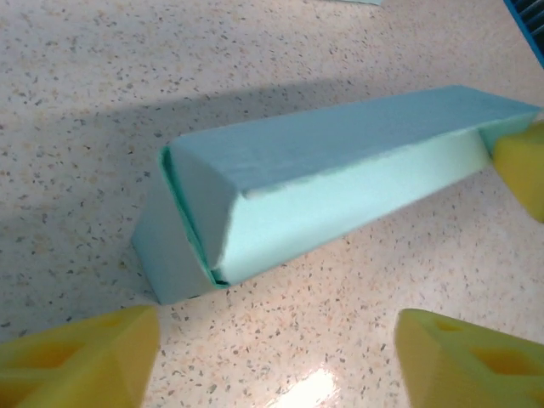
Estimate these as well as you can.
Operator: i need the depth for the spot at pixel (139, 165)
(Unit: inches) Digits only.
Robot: 7.4
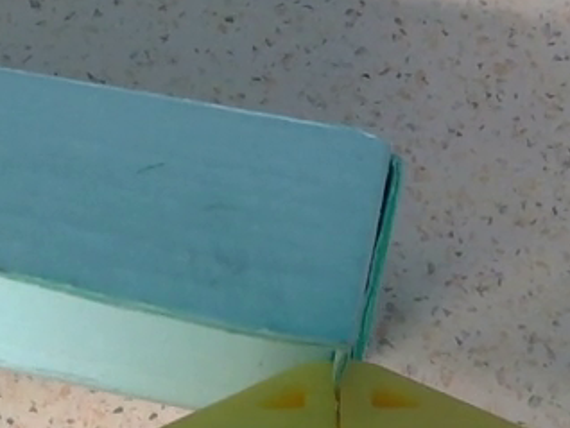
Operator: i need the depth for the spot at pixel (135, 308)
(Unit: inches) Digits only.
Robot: 3.4
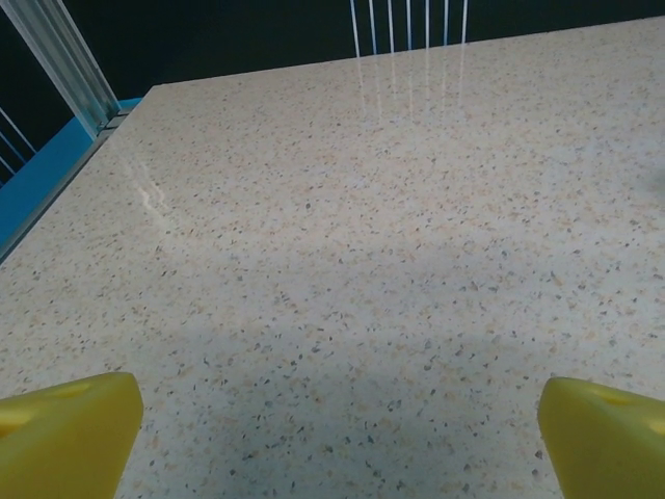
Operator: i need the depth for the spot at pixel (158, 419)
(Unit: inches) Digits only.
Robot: 7.3
